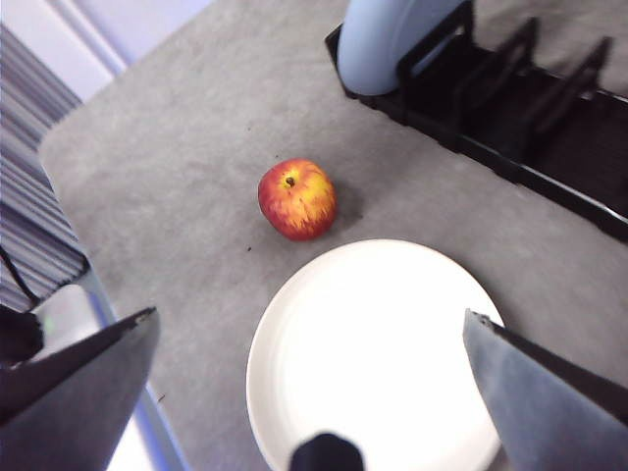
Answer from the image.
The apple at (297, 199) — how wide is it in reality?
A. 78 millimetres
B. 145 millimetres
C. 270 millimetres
A.
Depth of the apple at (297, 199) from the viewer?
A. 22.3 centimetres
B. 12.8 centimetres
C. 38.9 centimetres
C.
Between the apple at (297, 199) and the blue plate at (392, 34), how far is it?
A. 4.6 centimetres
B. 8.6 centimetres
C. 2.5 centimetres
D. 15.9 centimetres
D.
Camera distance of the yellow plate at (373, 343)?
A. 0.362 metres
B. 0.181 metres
A.
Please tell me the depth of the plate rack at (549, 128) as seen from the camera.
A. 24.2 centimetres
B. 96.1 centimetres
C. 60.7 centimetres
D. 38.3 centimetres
D.
